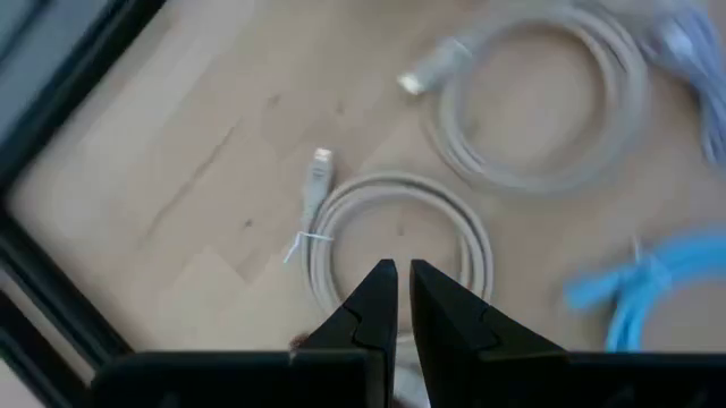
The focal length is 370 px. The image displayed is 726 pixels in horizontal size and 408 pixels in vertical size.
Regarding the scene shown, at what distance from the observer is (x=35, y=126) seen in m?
0.30

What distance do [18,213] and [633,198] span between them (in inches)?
19.53

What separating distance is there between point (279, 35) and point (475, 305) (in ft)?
0.90

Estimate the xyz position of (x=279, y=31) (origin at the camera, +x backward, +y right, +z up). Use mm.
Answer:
(-283, -67, 137)

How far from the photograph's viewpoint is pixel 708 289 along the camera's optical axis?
9.56 inches

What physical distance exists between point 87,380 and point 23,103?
24.1 cm

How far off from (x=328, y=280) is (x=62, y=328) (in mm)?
232

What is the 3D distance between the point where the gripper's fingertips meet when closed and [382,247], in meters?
0.17

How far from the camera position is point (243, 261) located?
0.29m

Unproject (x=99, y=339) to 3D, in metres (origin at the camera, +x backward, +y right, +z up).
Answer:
(-0.301, -0.221, -0.109)

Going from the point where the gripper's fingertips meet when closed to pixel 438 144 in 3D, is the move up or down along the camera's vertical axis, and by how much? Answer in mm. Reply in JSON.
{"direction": "up", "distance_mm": 65}

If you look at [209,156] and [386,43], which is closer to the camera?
[386,43]

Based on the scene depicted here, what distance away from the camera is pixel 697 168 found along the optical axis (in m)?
0.24

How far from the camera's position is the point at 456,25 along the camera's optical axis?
26.3 cm

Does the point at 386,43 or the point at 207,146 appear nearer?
the point at 386,43

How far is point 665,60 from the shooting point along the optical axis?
0.24 m

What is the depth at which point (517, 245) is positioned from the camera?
260 millimetres

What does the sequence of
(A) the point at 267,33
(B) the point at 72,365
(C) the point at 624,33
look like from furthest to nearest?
(B) the point at 72,365 → (A) the point at 267,33 → (C) the point at 624,33

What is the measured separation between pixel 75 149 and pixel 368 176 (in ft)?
0.84

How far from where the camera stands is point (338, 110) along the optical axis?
277 millimetres

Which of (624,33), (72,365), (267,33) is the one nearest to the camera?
(624,33)

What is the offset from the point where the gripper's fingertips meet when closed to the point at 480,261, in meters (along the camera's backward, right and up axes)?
(-0.154, 0.072, -0.019)

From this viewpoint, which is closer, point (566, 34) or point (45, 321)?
point (566, 34)

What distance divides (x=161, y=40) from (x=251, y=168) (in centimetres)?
13.1

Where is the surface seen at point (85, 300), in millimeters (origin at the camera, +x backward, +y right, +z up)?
(-312, -240, -80)

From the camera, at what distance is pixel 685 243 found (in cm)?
24.1

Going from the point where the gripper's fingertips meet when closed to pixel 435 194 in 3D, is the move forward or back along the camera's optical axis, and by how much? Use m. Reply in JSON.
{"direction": "forward", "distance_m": 0.158}
